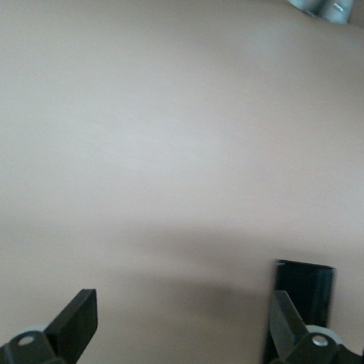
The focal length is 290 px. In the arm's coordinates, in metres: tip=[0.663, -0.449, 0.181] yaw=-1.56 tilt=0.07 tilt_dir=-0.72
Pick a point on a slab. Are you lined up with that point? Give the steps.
Slab: pixel (303, 299)
Where the gripper would land: (187, 232)
Error right in the image ≈ 0.135 m
Error up in the image ≈ -0.083 m
Image right, in the arm's axes = (cos(yaw), sin(yaw)) = (cos(-1.56), sin(-1.56)) = (0.011, -1.000)
Image up, in the arm's axes = (-sin(yaw), cos(yaw)) = (1.000, 0.011)
Move = error right * image right + error up * image up = 0.135 * (0.011, -1.000) + (-0.083) * (1.000, 0.011) = (-0.082, -0.136) m
Target = tip + move = (0.663, -0.449) + (-0.082, -0.136) = (0.581, -0.585) m
Distance to move = sqrt((-0.082)^2 + (-0.136)^2) = 0.159 m
Lined up (within 0.02 m)? 0.159 >= 0.02, so no
